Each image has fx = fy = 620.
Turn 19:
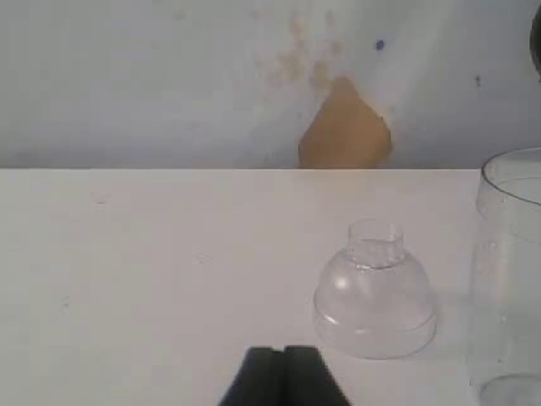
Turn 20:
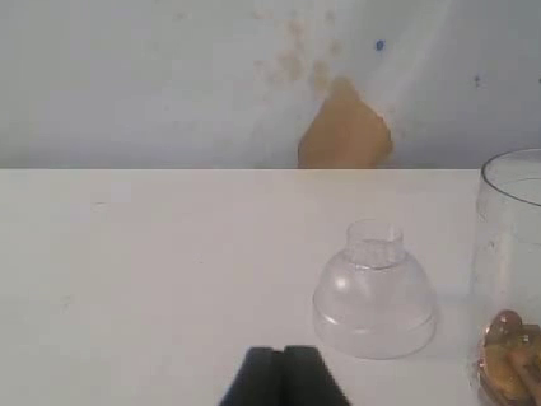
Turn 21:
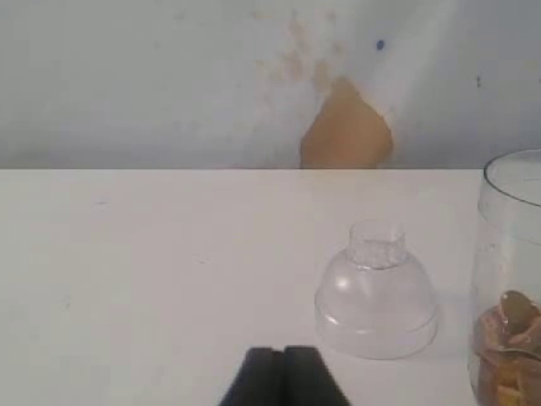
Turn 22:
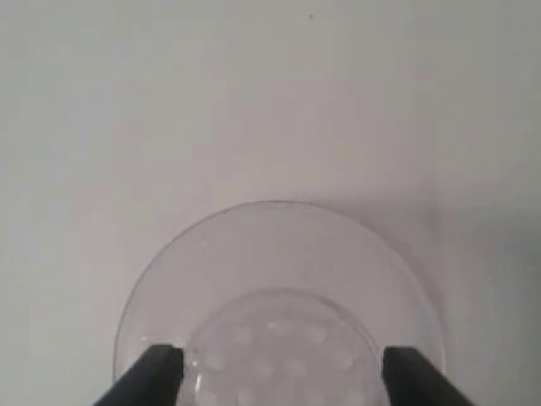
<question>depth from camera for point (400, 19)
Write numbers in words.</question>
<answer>One hundred ninety-four millimetres</answer>
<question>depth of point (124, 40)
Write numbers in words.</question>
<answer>One hundred ninety millimetres</answer>
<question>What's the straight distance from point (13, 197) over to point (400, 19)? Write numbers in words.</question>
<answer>One hundred twenty-eight millimetres</answer>
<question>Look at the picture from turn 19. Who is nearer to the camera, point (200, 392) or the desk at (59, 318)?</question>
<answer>Point (200, 392)</answer>
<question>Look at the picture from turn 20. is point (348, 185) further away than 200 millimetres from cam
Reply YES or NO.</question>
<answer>YES</answer>
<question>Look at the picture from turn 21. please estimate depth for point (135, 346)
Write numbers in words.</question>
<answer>Four hundred thirteen millimetres</answer>
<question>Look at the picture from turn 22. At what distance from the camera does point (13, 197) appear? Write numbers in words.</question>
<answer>One hundred eighty-five millimetres</answer>
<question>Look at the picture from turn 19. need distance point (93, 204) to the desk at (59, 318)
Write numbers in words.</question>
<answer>One hundred seventy-two millimetres</answer>
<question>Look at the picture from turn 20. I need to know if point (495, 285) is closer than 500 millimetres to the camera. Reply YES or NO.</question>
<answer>YES</answer>
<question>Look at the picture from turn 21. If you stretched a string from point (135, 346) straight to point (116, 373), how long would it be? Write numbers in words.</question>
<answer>Twenty-six millimetres</answer>
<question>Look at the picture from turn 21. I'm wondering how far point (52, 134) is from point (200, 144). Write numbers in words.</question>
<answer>One hundred sixty-six millimetres</answer>
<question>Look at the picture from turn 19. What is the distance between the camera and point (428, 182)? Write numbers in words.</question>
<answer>Five hundred sixty-four millimetres</answer>
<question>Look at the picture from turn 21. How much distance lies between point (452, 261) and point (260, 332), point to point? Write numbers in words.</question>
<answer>One hundred sixty-nine millimetres</answer>
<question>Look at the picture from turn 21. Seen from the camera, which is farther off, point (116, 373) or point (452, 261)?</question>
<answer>Point (452, 261)</answer>
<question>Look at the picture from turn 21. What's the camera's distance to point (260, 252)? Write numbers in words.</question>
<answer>Five hundred seventeen millimetres</answer>
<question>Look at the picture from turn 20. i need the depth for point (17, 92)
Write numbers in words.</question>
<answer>Six hundred fourteen millimetres</answer>
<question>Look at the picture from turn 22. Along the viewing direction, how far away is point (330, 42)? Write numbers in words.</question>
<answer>One hundred ninety-two millimetres</answer>
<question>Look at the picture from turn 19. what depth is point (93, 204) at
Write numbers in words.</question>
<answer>Five hundred fifty-three millimetres</answer>
